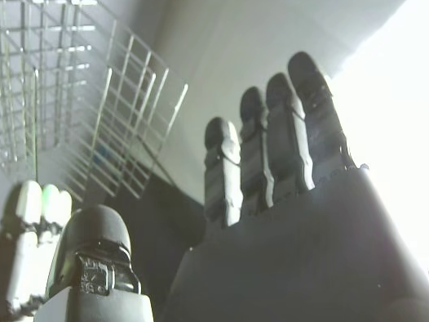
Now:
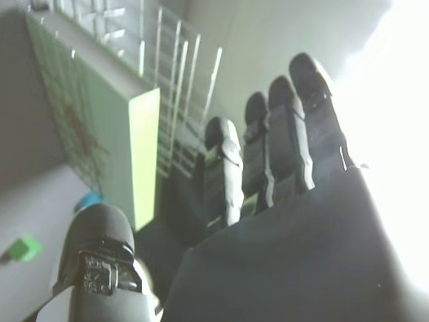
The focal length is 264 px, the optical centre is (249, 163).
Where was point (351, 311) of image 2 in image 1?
on the gripper
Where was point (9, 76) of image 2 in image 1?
out of view
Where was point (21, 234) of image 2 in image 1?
out of view
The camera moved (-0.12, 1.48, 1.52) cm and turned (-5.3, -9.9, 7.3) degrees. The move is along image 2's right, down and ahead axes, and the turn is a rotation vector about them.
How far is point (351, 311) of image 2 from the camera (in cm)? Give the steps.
Same point in image 1: it moves with the camera, so can't triangulate
Depth ≈ 5.5 cm
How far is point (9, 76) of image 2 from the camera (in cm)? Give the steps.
Same point in image 1: out of view, so can't triangulate
Depth ≈ 26.7 cm
